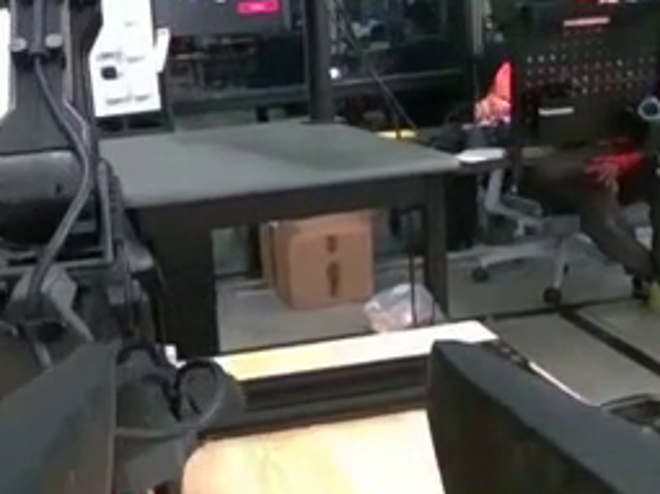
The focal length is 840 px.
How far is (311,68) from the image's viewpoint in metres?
1.61

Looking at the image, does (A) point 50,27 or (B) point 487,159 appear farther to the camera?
(B) point 487,159

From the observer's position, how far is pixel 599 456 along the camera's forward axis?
0.08m

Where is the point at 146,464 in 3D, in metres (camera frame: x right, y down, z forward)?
(-0.108, 0.126, 0.479)

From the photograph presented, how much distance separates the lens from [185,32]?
1346 millimetres

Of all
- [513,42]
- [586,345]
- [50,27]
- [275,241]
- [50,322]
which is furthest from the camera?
[275,241]

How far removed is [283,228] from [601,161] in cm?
130.7

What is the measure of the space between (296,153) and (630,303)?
2368mm

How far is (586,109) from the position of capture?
2.35 m

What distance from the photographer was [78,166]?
460 mm

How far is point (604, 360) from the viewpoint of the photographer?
112.18 inches

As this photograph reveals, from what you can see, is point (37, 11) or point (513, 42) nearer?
point (37, 11)

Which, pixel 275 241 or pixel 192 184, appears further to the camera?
pixel 275 241

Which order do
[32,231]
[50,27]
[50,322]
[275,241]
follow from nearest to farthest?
1. [50,322]
2. [32,231]
3. [50,27]
4. [275,241]

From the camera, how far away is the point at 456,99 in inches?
143.23

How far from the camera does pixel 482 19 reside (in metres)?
3.63

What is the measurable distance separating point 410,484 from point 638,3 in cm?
202.3

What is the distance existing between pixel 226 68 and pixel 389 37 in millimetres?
700

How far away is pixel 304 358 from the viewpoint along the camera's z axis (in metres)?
0.84

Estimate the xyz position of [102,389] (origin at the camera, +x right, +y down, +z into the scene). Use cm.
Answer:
(-2.6, 1.6, 9.1)

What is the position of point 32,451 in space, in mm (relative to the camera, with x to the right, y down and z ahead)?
(-26, 18, 71)

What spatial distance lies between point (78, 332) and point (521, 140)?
6.702 feet
